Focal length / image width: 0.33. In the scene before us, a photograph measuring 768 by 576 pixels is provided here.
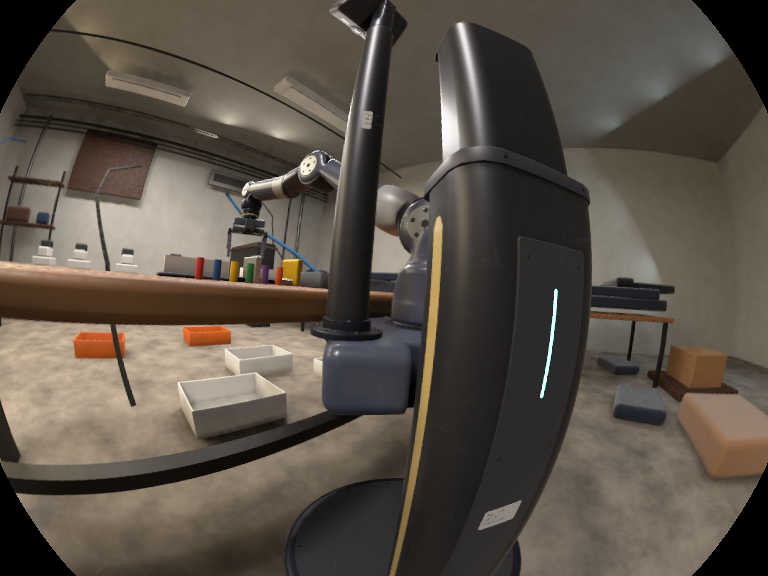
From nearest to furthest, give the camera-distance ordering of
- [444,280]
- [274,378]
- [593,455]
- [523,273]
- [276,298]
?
[523,273] < [444,280] < [276,298] < [593,455] < [274,378]

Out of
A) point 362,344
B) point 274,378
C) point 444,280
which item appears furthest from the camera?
point 274,378

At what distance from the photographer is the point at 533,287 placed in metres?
0.166

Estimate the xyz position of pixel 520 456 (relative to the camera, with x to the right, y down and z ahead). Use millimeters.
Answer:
(120, 148, 167)

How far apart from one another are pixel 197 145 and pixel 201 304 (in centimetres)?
704.3

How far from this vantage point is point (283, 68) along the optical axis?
270.4 cm

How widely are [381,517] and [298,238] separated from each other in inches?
285.03

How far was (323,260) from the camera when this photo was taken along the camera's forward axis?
790.2cm

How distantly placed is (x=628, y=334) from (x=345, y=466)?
525.3 centimetres

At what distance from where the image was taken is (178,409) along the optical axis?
1.118 m

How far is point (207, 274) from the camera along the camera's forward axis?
25.51 inches

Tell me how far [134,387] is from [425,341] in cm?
220.2

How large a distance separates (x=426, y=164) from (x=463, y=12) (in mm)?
4307

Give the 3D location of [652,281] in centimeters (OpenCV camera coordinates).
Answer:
(508.9, -12.3, 287.9)

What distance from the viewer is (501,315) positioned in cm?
16.4

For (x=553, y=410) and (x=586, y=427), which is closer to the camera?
(x=553, y=410)

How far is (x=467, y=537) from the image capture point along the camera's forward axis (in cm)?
16.1

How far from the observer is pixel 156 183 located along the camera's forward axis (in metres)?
3.768

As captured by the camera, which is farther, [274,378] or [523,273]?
[274,378]

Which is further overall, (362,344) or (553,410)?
(362,344)

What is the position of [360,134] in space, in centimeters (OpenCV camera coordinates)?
(-3.0, -19.8, 28.6)

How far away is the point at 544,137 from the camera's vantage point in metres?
0.193

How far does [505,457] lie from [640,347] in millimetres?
5606
